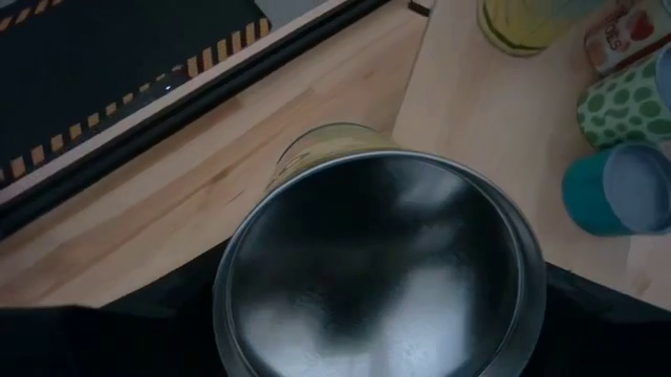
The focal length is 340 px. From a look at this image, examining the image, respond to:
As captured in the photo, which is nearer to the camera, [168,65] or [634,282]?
[168,65]

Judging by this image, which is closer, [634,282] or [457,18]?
[457,18]

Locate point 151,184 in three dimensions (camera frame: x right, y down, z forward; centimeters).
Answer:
(-18.8, -0.7, 34.0)

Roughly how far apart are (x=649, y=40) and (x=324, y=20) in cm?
29.6

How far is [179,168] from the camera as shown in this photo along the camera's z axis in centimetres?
34.8

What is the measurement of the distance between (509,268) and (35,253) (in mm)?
398

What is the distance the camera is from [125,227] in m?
0.329

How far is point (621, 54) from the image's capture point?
25.3cm

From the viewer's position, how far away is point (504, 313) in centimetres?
7.6

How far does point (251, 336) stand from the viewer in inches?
2.74

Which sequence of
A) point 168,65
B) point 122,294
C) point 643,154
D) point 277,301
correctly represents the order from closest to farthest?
point 277,301 < point 643,154 < point 122,294 < point 168,65

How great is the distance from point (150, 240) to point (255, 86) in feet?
0.640

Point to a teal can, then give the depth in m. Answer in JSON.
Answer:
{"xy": [619, 189], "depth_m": 0.224}

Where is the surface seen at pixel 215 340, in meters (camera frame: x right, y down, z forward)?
(-0.026, 0.032, 0.072)

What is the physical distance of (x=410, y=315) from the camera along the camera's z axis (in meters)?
0.072

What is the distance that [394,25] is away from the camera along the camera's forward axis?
0.422 m

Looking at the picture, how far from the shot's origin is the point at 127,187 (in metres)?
0.336
